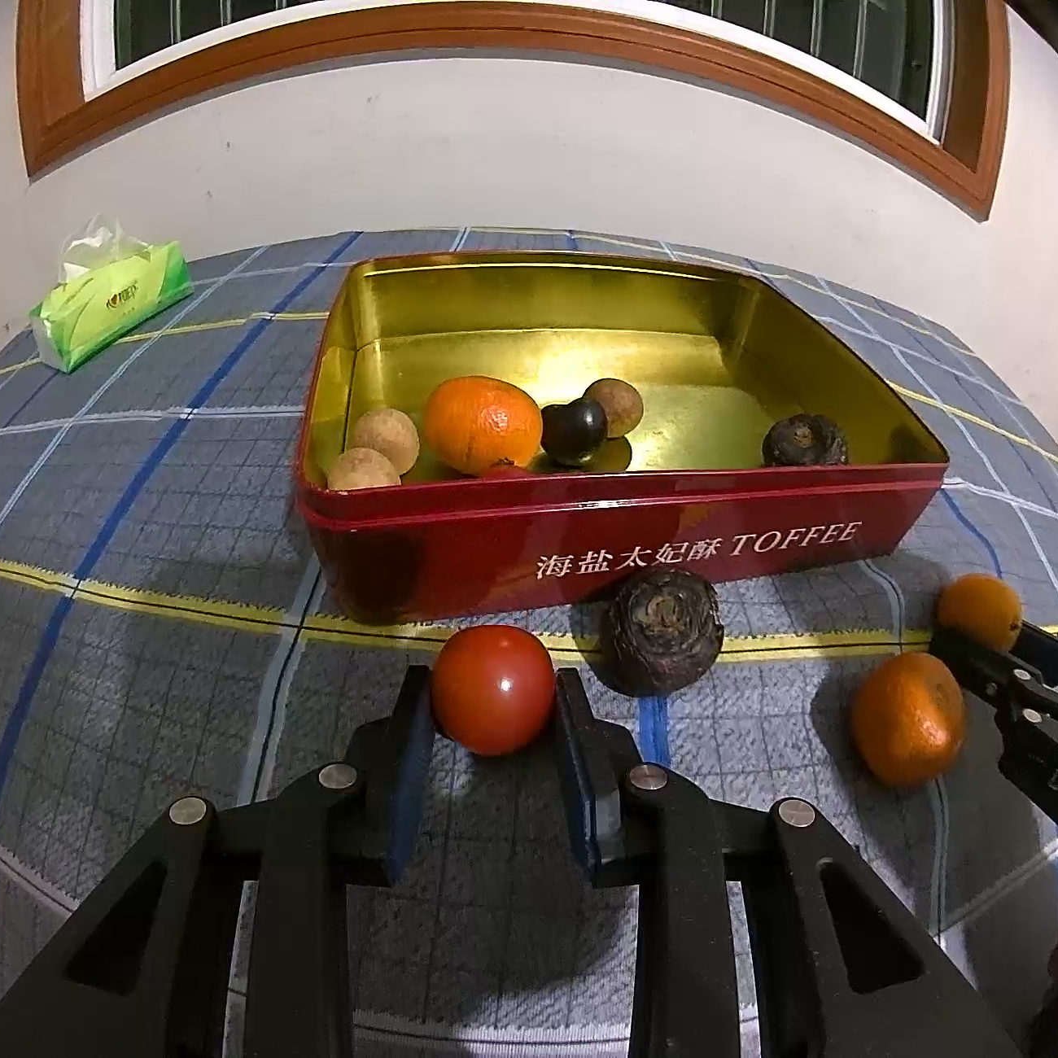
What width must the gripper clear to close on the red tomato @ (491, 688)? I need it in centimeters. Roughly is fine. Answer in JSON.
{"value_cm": 3}
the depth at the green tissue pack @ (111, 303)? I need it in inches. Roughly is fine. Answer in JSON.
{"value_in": 11}
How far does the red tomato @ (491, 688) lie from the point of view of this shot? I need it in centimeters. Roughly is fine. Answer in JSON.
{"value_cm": 10}
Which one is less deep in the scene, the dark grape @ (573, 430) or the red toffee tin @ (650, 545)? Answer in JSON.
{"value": "red toffee tin"}
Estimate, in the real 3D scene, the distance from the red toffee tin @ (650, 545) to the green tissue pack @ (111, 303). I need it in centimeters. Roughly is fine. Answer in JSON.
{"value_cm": 41}
